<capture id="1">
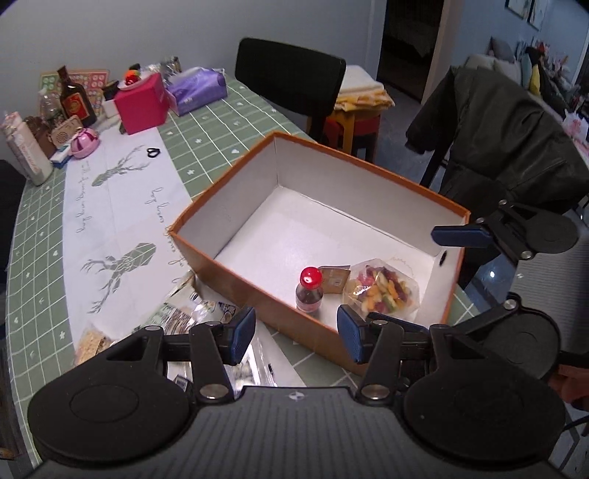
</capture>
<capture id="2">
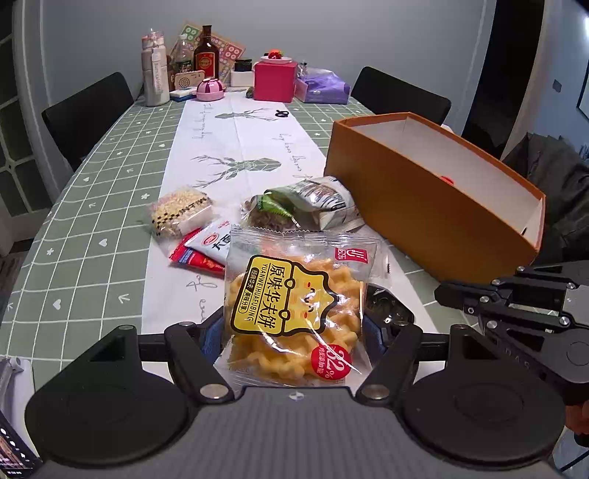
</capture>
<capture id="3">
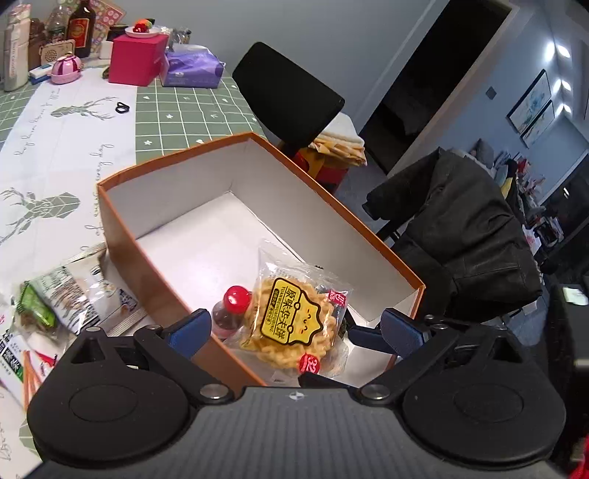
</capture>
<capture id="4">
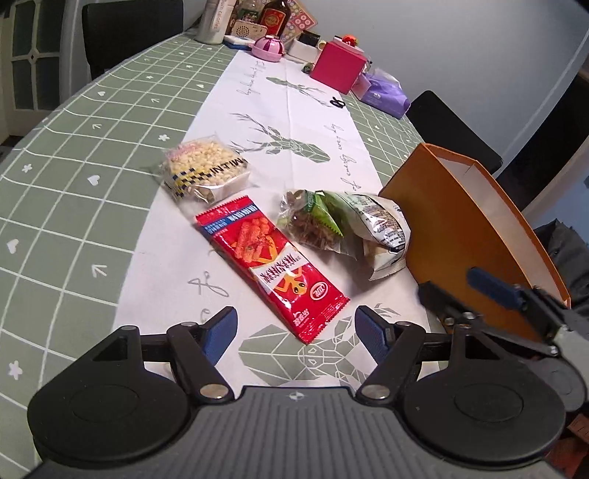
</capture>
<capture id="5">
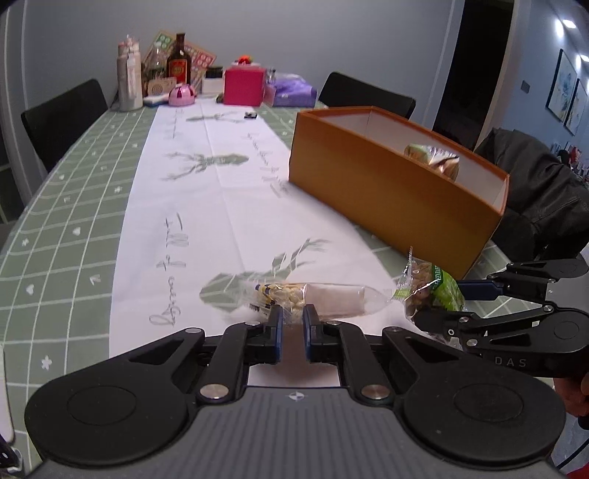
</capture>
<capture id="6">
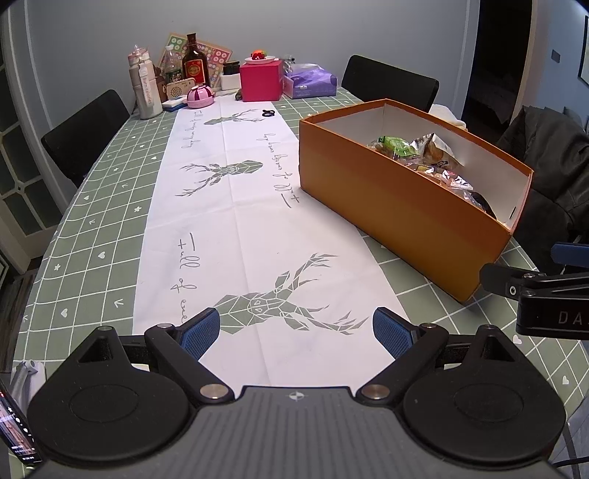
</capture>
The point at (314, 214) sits 384 millimetres from the camera.
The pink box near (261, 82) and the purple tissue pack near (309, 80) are 147 millimetres apart.
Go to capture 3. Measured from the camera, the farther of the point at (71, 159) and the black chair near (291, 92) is the black chair near (291, 92).
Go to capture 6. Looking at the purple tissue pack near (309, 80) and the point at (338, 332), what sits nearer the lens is the point at (338, 332).
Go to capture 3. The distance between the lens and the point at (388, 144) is 2769 millimetres.
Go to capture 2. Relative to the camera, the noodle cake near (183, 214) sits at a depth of 314 millimetres.
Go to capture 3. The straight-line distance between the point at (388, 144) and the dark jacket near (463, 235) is 2528 millimetres.
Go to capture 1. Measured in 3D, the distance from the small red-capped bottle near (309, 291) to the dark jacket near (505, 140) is 596 millimetres.
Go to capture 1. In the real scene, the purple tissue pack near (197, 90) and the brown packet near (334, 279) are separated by 606 millimetres, point to point.
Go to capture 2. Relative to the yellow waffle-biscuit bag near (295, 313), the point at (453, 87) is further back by 989 millimetres.
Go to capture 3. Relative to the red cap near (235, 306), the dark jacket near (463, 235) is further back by 364 millimetres.
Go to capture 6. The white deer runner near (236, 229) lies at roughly 365 millimetres from the camera.
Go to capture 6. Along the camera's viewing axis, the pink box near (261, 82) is 712 millimetres out.
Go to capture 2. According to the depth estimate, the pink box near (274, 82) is 702 millimetres from the camera.
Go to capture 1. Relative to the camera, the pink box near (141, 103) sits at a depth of 544 millimetres.
